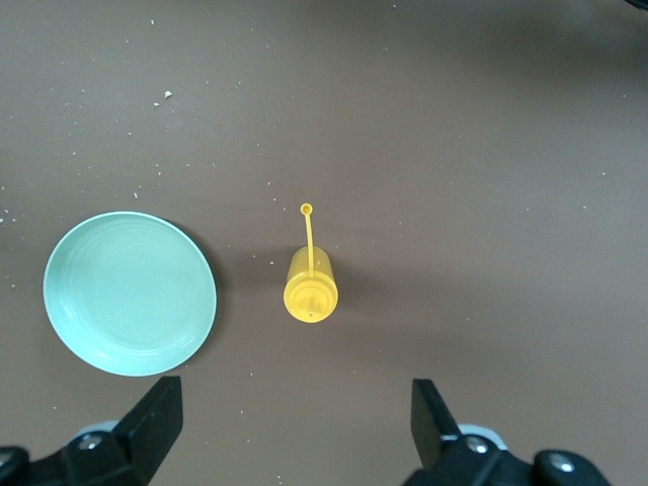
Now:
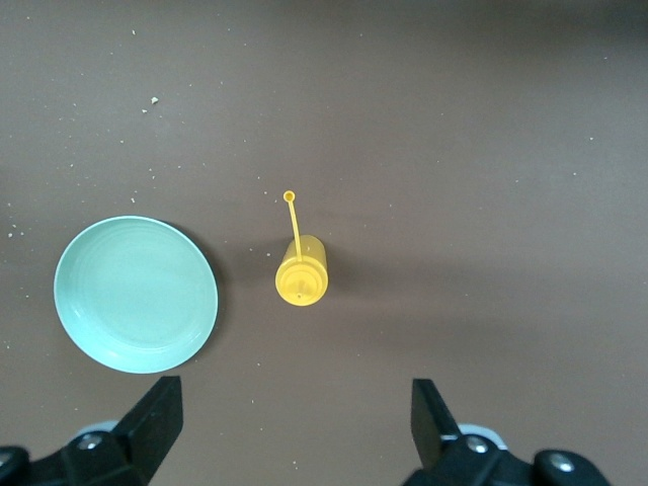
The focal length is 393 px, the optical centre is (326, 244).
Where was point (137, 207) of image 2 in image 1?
[139, 202]
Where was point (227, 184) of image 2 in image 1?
[235, 187]
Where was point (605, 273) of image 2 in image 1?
[605, 308]
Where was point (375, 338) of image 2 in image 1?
[372, 356]
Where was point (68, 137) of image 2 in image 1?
[73, 123]
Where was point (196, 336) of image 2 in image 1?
[190, 341]
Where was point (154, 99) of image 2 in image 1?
[167, 93]
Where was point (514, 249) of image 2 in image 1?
[519, 277]
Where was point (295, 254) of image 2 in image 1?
[306, 269]
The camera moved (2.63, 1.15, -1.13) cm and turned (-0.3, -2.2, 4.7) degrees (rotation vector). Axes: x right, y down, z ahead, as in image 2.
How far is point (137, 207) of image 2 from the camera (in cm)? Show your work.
In image 1: (139, 202)
Lens distortion: small
Corrected for the turn = (139, 202) rotated by (0.3, 2.2, -4.7) degrees = (154, 215)
Disparity in x = 154 − 137 = 17 px
Pixels from centre = 154 − 326 = -172 px
Depth = (focal length × move right − pixels from centre × move ahead) / disparity = (393 × 2.63 − (-172) × (-1.13)) / 17 = (1033.59 − 194.36) / 17 = 839.23 / 17 = 49.4 cm
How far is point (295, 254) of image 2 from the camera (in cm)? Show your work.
In image 1: (306, 269)
Lens distortion: small
Corrected for the turn = (306, 269) rotated by (0.3, 2.2, -4.7) degrees = (323, 268)
Disparity in x = 323 − 295 = 28 px
Pixels from centre = 323 − 326 = -3 px
Depth = (focal length × move right − pixels from centre × move ahead) / disparity = (393 × 2.63 − (-3) × (-1.13)) / 28 = (1033.59 − 3.39) / 28 = 1030.2 / 28 = 36.8 cm
